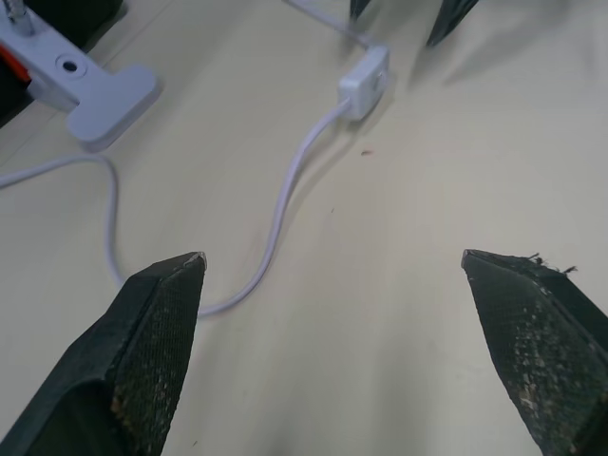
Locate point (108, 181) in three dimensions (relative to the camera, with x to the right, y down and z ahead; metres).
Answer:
(-0.128, -0.031, 0.244)

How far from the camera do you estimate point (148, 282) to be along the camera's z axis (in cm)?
7.5

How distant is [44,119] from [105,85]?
0.182ft

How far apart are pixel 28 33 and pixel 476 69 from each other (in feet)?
1.046

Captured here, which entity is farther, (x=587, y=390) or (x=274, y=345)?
(x=274, y=345)

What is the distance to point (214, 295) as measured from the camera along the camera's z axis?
0.658 feet

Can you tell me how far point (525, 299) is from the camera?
75mm

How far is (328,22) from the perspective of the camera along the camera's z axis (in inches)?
11.72

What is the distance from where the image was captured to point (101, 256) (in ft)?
0.713

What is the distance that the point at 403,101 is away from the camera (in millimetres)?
251

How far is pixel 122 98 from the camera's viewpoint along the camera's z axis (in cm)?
27.1

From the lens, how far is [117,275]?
0.207 m

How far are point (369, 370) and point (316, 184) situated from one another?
0.110 metres

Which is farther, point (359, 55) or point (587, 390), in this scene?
point (359, 55)

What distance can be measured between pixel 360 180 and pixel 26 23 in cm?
25.9

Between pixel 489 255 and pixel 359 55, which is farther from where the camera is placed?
pixel 359 55

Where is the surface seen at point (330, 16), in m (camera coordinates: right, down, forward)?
(0.021, -0.173, 0.301)

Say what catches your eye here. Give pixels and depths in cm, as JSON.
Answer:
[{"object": "switch", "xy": [365, 83], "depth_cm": 21.9}]
